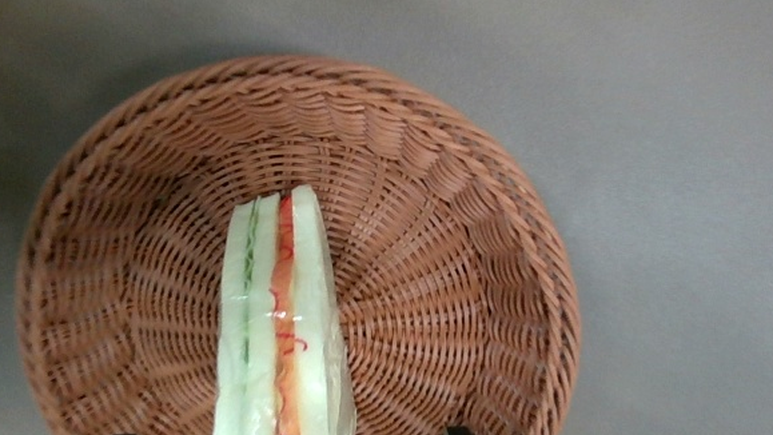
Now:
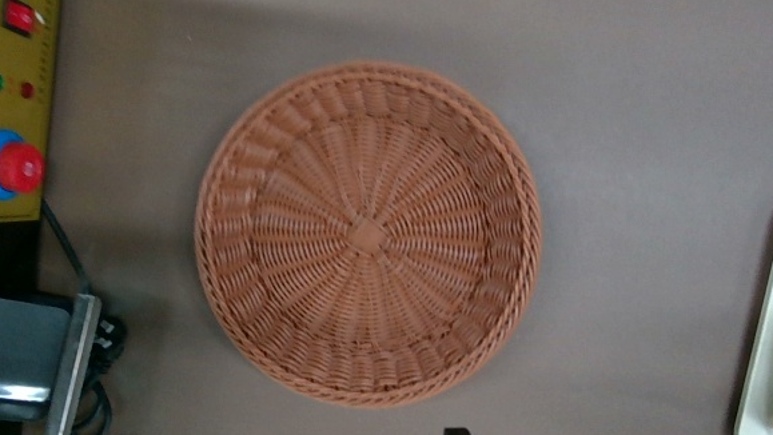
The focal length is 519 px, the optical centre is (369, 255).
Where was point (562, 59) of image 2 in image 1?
[690, 170]
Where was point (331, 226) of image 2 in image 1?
hidden
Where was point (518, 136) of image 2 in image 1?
[576, 257]
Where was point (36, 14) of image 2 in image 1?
out of view
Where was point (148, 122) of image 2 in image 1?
[17, 23]
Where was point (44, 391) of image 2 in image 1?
out of view
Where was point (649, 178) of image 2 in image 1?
[728, 378]
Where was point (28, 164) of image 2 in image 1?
out of view
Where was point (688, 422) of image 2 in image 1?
out of view
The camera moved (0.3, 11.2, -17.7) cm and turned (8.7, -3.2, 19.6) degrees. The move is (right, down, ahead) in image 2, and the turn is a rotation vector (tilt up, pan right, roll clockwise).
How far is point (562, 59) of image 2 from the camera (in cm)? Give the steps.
In image 1: (690, 170)
Lens distortion: small
Corrected for the turn = (690, 170) rotated by (-8.7, 3.2, -19.6) degrees = (686, 139)
Shift in x = 686 − 562 = 124 px
Pixels from centre = 686 − 369 = 317 px
Depth = (focal length × move right − pixels from centre × move ahead) ÷ shift = (519 × 0.3 − 317 × (-17.7)) ÷ 124 = (155.7 − (-5610.9)) ÷ 124 = 5766.6 ÷ 124 = 46.5 cm
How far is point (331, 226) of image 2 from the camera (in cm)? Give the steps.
In image 1: hidden, so can't triangulate
Depth by eye ≈ 48.1 cm
